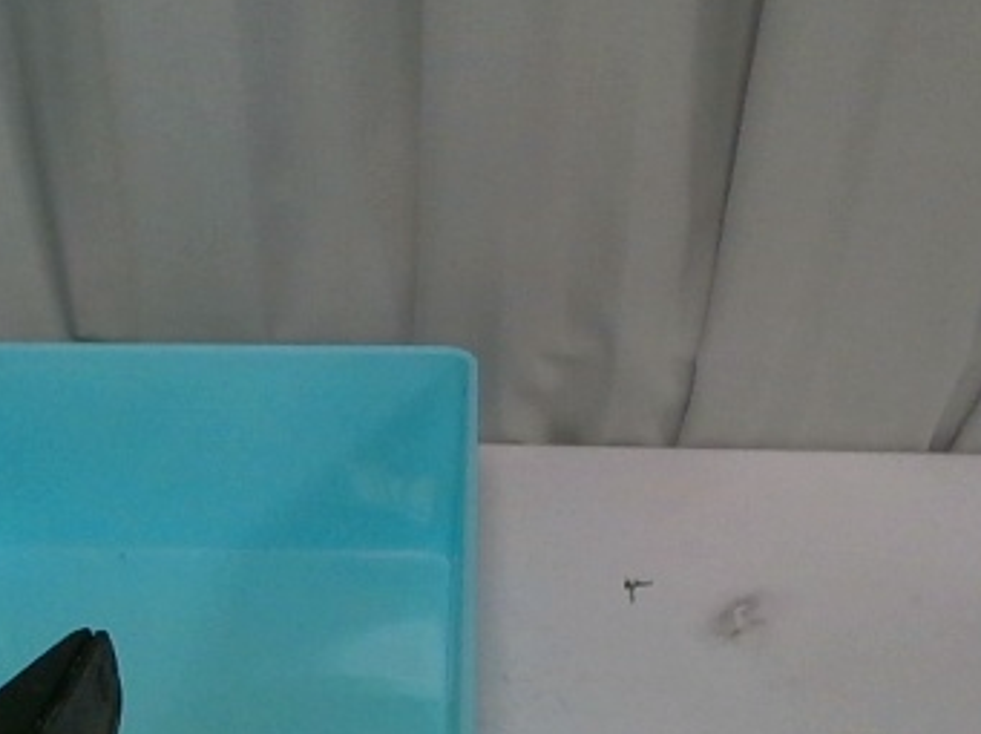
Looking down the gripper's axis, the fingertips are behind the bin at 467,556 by 224 mm.
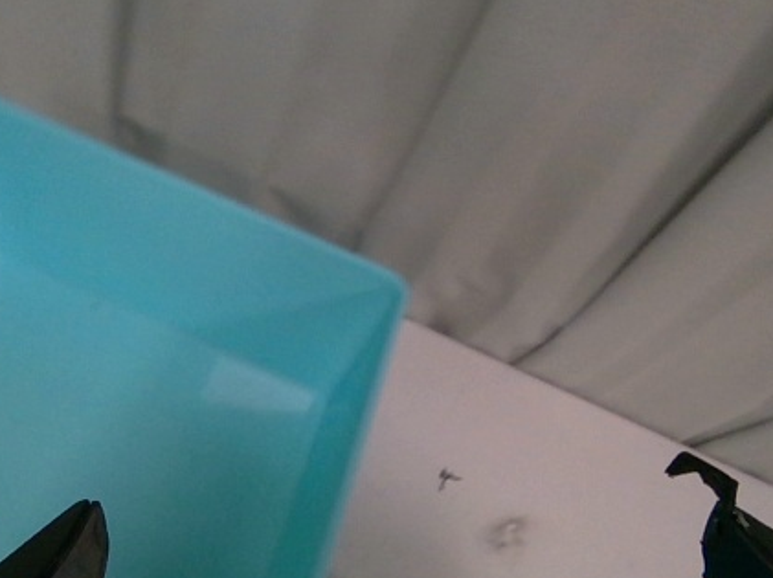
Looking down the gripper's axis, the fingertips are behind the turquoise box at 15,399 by 239 mm.
